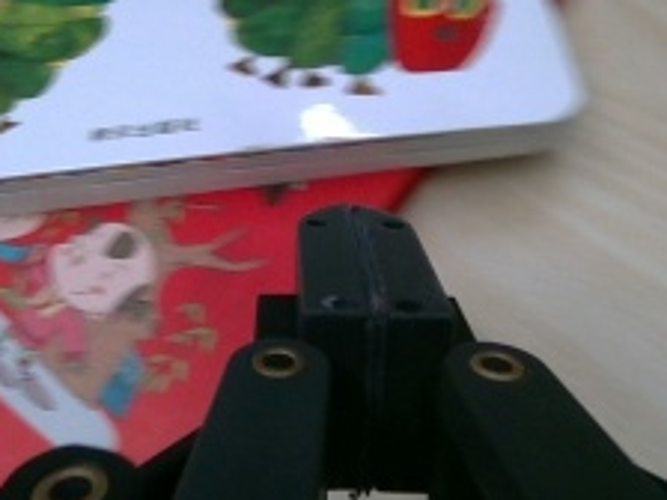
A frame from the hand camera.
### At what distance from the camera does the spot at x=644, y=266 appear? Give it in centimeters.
14.2

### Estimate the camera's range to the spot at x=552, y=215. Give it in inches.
5.9

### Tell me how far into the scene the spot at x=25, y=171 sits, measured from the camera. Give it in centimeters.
14.4

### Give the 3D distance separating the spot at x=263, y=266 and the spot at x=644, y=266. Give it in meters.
0.081

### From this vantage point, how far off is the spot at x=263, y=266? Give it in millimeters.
140

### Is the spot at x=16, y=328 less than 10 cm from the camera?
No

